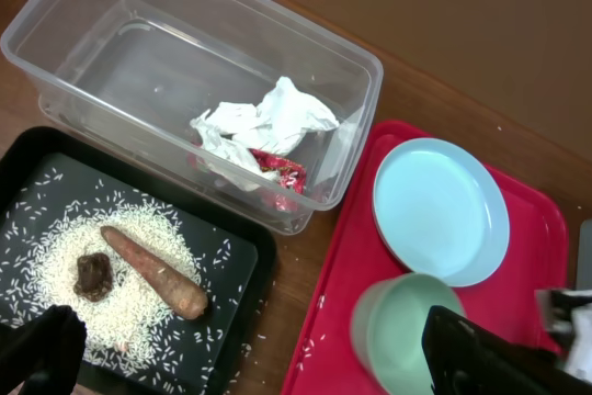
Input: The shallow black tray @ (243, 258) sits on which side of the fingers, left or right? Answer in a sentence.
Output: Horizontally, the shallow black tray @ (243, 258) is offset from the gripper to the left.
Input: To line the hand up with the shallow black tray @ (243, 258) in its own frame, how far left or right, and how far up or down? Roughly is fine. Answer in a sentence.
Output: Aligning the claw with the shallow black tray @ (243, 258) in the tool frame takes 0.01 m to the left and 0.15 m down.
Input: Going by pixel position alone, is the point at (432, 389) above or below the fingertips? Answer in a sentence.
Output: The point at (432, 389) appears below the fingertips in the photo.
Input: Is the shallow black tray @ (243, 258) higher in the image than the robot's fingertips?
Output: Yes.
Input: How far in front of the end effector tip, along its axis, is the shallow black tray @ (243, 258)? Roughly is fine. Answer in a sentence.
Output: To be level with the shallow black tray @ (243, 258), the gripper must still advance 0.24 m.
